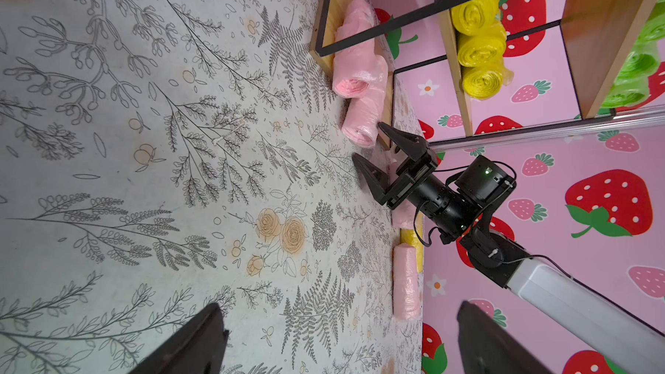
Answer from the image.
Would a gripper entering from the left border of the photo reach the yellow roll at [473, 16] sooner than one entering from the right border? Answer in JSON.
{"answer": "no"}
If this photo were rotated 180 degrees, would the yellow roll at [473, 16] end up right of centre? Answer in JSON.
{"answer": "no"}
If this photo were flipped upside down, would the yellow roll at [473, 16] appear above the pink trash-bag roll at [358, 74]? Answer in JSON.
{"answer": "no"}
